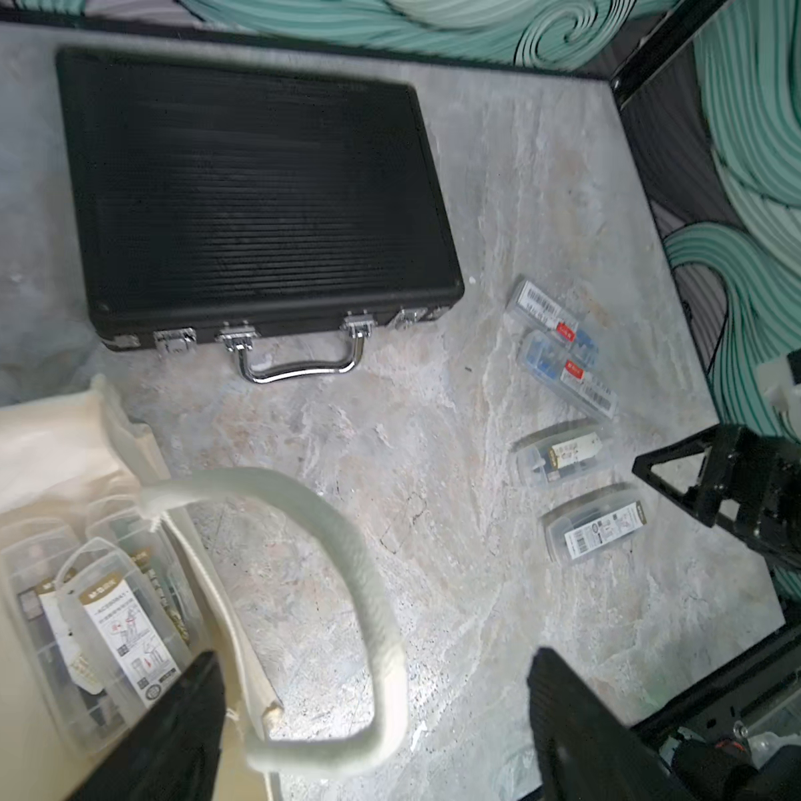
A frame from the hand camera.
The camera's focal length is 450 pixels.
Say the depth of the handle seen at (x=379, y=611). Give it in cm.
12.9 centimetres from the camera.

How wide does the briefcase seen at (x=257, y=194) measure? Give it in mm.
Somewhere near 299 millimetres.

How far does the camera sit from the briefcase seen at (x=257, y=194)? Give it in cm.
About 36.0 centimetres from the camera.

